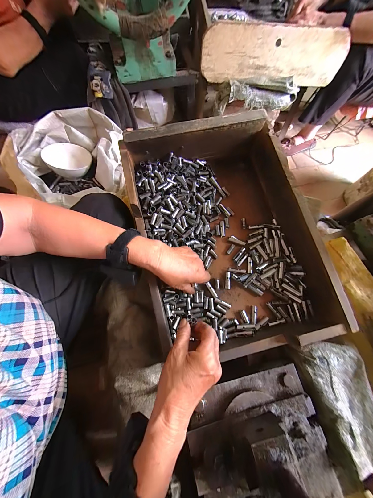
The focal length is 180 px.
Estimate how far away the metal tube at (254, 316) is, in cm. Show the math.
Edges: (254, 305), (253, 324)
Real size ≈ 4.0 cm
Size in the image = √((254 − 253)² + (324 − 305)²) = 19 px
Distance from the camera = focal length × real size / size in the image = 180 × 4.0 / 19 = 37.9 cm
